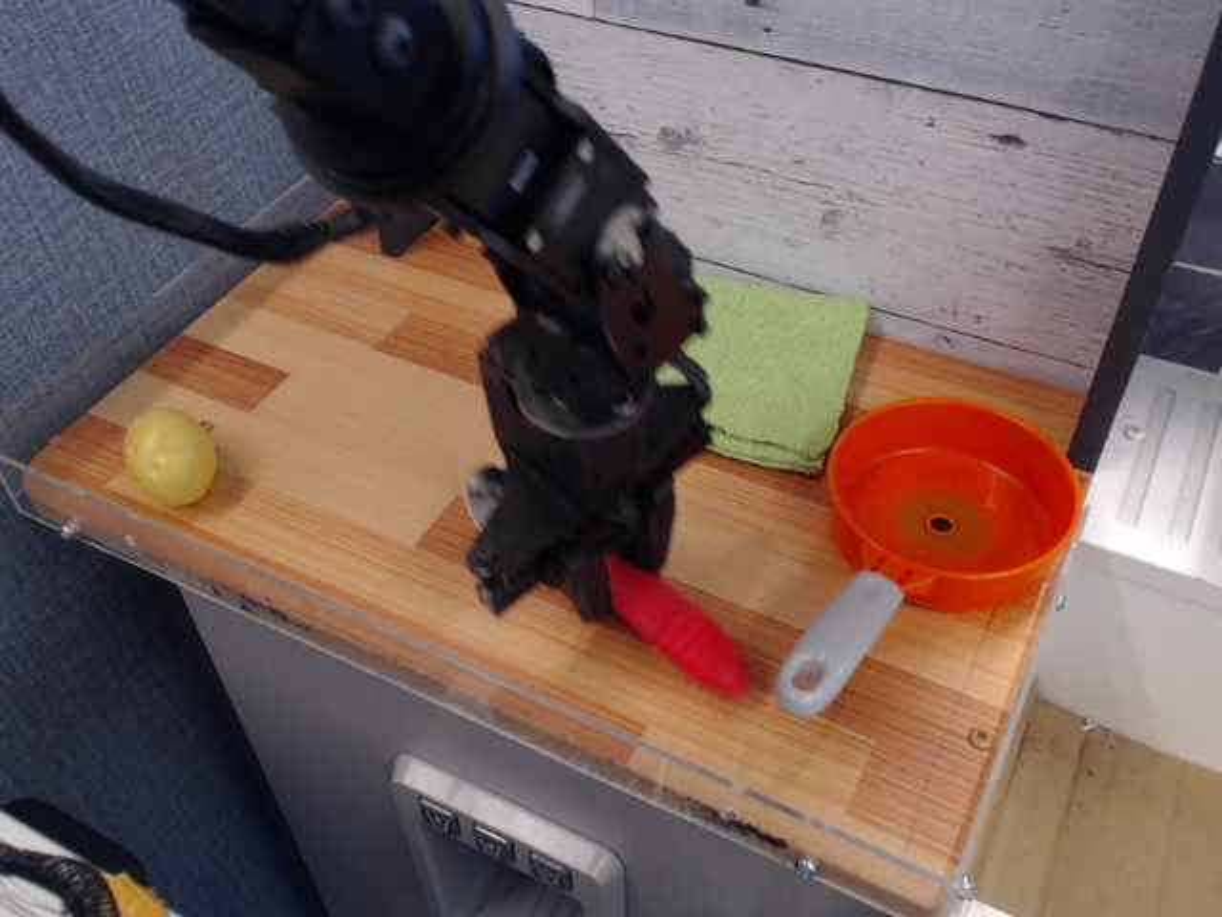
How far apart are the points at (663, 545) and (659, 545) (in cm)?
0.3
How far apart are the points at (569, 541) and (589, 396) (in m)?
0.071
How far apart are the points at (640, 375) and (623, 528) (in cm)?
11.8
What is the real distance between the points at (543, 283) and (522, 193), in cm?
6.6
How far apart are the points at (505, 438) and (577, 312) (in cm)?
8.3
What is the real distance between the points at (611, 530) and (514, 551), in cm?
8.3
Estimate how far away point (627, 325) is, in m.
0.299
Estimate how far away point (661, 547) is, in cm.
42.0
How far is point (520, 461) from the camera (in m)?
0.380
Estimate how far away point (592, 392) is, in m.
0.322
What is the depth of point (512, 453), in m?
0.383
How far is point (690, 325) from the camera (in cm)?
32.9
